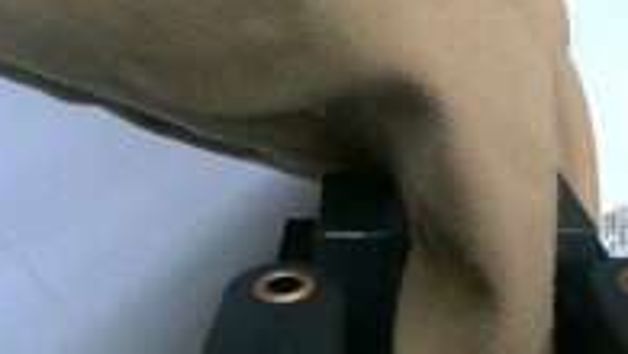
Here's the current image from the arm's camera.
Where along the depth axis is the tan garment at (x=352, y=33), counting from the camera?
3.2 inches
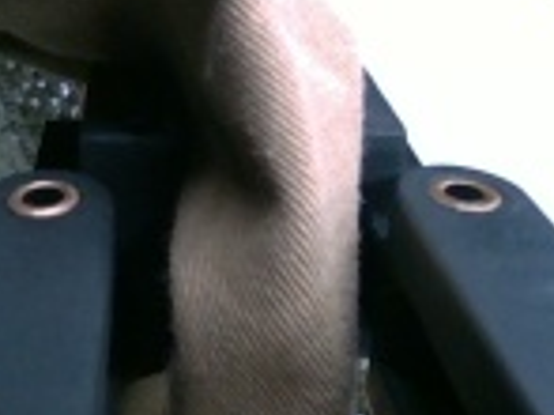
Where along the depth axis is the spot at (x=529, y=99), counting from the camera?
24.0 inches
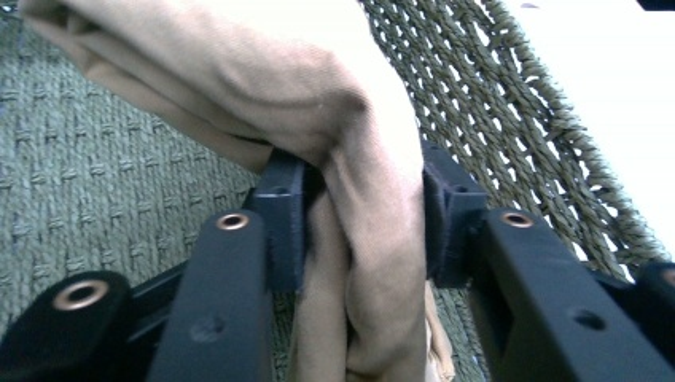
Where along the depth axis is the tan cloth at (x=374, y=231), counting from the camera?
3.2 inches
